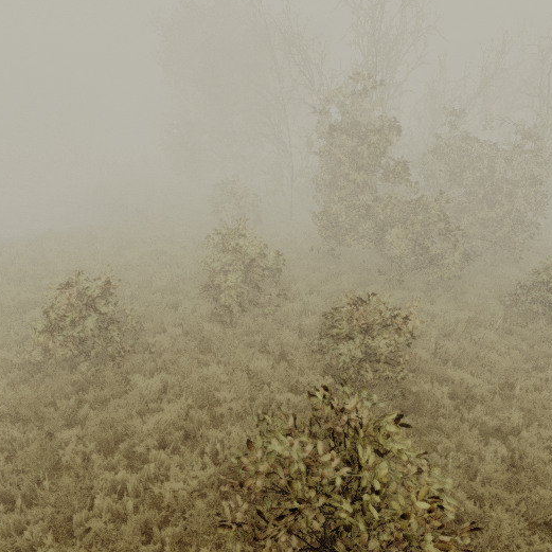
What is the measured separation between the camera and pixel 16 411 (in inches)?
223

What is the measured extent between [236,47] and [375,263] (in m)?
22.0

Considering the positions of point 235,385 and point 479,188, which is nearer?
point 235,385

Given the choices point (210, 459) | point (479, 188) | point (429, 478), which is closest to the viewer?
point (429, 478)

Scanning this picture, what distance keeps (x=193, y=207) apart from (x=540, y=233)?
1836cm

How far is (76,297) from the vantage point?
7007mm

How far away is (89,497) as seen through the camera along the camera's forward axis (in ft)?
14.7

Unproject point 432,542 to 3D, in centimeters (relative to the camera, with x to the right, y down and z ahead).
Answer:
(128, 220, 278)

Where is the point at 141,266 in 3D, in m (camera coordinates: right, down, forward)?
(-5.33, -0.36, 13.12)

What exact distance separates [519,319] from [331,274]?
565cm

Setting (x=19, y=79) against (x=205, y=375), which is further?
(x=19, y=79)

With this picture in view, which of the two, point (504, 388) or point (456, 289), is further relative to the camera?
point (456, 289)

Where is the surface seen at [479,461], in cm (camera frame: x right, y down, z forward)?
(326, 299, 553)

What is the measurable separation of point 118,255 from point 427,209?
1208 cm

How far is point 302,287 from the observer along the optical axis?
10767mm

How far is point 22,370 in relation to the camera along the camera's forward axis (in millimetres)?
7315

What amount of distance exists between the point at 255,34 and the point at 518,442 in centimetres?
2907

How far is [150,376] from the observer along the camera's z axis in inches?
287

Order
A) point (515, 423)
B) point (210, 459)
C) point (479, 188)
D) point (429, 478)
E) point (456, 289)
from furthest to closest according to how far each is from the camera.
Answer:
point (479, 188)
point (456, 289)
point (515, 423)
point (210, 459)
point (429, 478)

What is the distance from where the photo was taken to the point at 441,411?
635 centimetres

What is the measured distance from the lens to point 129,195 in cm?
2980
